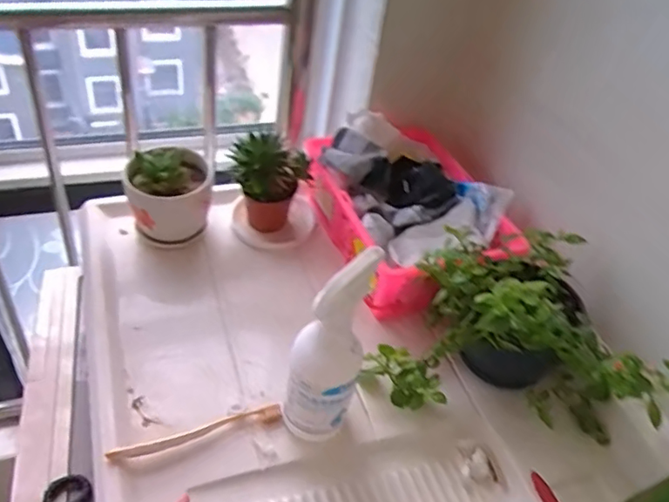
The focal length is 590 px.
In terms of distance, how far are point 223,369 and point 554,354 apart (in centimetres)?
37.5

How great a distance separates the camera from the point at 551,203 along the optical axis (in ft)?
3.327

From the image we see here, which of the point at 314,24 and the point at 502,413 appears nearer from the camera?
the point at 502,413

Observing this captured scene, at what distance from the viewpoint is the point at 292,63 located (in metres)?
0.892

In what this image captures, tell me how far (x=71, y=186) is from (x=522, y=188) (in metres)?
0.760

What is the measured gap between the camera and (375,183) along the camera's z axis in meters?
0.852

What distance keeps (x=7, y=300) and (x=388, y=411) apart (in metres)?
0.841

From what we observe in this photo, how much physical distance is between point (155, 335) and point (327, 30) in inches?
24.89

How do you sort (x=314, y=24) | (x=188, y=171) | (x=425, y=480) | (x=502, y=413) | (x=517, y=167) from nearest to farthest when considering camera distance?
1. (x=425, y=480)
2. (x=502, y=413)
3. (x=188, y=171)
4. (x=314, y=24)
5. (x=517, y=167)

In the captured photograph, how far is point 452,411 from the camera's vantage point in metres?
0.702

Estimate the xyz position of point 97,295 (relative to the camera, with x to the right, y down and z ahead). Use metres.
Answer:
(-0.318, 0.059, 0.773)

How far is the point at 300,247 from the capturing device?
2.858ft

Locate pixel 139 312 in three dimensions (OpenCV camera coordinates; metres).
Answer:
(-0.361, 0.114, 1.070)

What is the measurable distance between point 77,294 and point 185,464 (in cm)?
34.2

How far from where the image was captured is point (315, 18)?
0.889m

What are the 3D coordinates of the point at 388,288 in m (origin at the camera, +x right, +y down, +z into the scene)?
(0.066, 0.047, 0.728)

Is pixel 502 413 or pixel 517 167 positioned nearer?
pixel 502 413

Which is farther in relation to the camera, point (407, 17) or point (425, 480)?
point (407, 17)

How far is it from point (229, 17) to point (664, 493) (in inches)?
28.01

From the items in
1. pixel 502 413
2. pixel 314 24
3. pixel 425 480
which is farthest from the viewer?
pixel 314 24

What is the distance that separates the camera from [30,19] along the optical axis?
0.713 m

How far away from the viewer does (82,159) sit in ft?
3.310

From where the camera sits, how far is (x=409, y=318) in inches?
31.73
